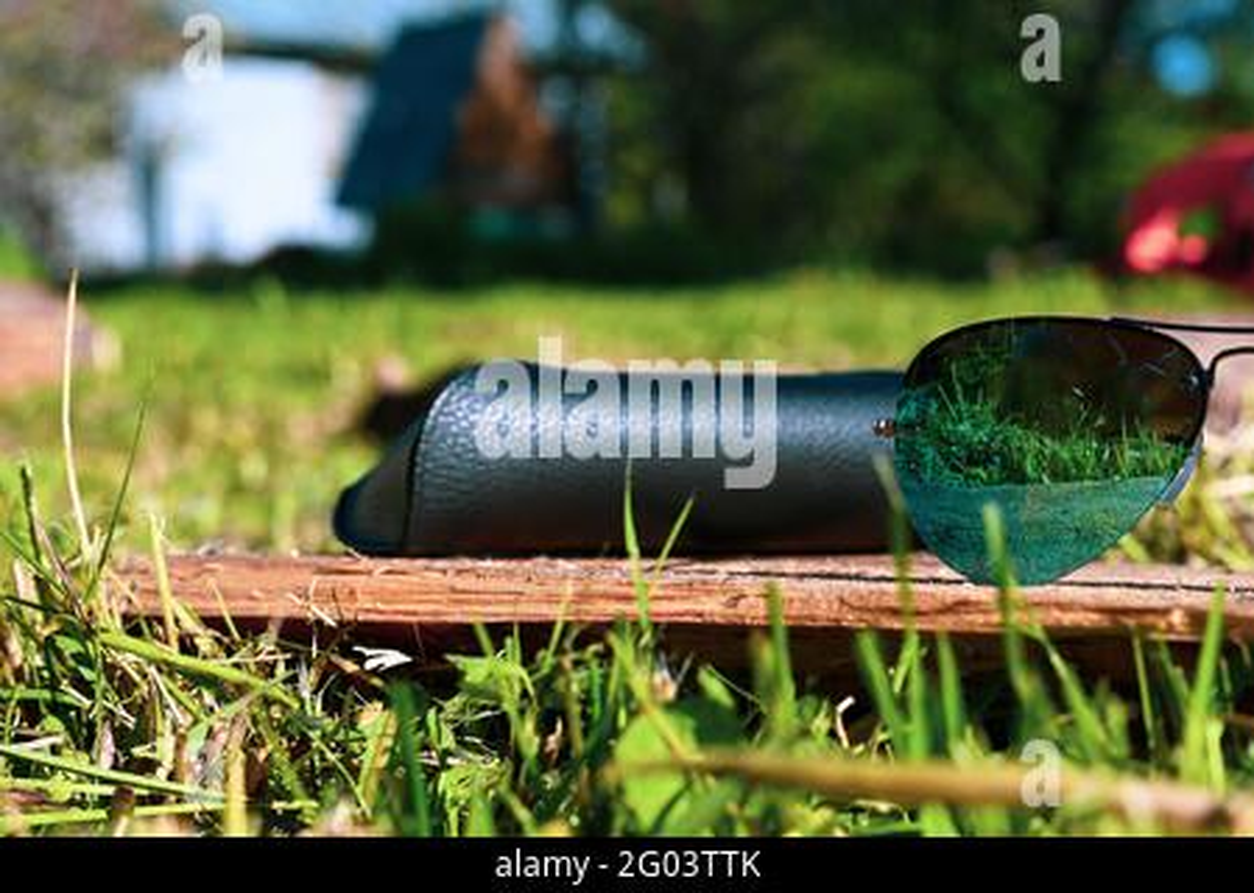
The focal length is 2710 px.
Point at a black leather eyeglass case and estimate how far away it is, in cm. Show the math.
Position in the image: (660, 481)
Opposite edges: (342, 498), (889, 447)
Size in pixels = √((889 − 342)² + (498 − 447)²) = 549 px
Physical size ≈ 12.5 cm
Distance = focal length × physical size ÷ size in pixels = 2710 × 12.5 ÷ 549 = 61.7 cm
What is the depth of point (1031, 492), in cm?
54.7
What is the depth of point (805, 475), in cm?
62.7
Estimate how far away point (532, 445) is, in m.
0.611
